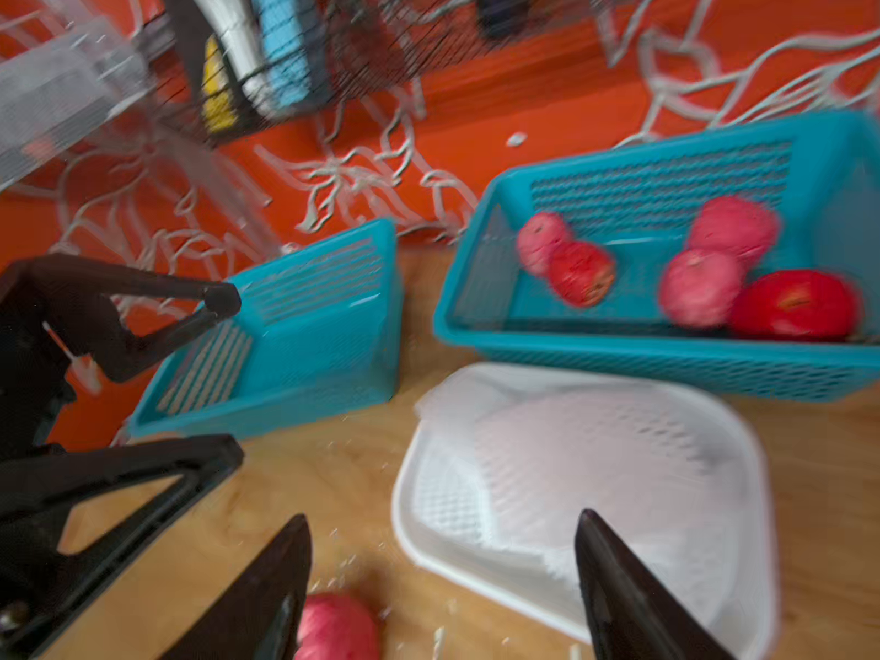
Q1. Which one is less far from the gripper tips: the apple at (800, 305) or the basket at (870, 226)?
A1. The apple is the closer one.

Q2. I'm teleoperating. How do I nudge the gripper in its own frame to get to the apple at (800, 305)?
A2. It's 26.1 cm right, 2.5 cm down and 18.9 cm forward.

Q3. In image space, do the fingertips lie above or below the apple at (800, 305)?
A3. In the photo, the fingertips are below the apple at (800, 305).

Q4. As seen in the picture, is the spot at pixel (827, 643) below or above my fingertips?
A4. The spot at pixel (827, 643) appears below the fingertips in the picture.

